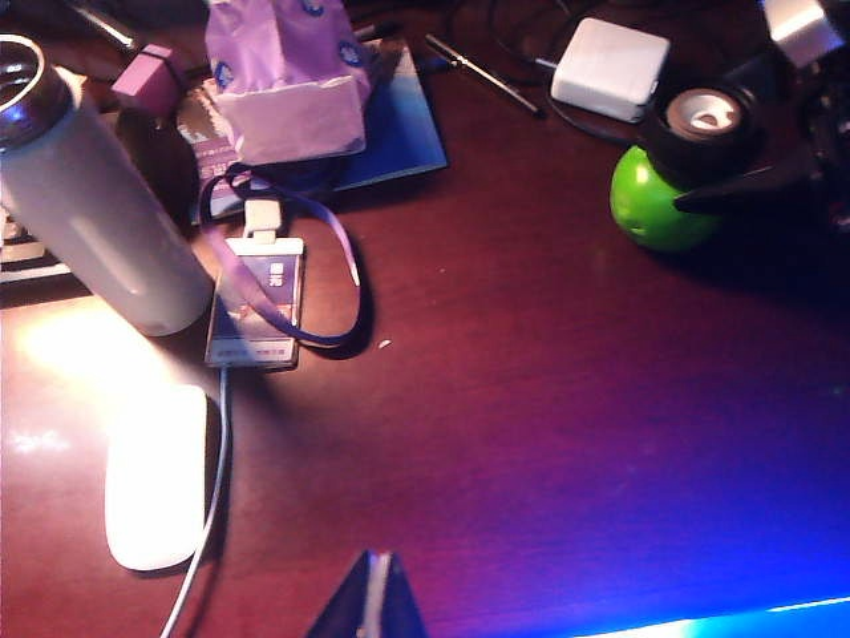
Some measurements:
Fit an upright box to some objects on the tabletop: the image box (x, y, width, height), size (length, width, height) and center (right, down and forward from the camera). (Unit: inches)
1. white computer mouse: [105, 385, 102, 185]; [4.3, 2.3, 0.6]; [-6.4, 3.8, 14.9] in

